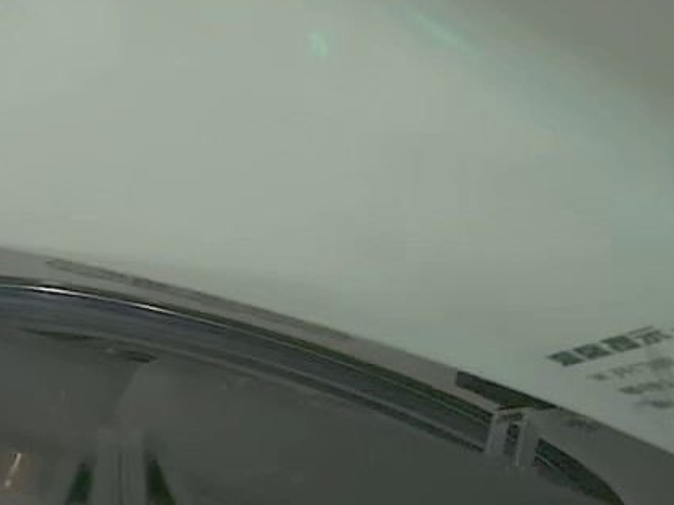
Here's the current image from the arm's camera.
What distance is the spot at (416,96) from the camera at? roughly 9.8 cm
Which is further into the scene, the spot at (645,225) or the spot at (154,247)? the spot at (154,247)
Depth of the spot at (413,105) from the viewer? roughly 9.9 cm
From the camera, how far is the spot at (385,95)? roughly 9.9 cm
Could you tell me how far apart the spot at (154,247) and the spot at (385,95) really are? roughly 5.7 cm
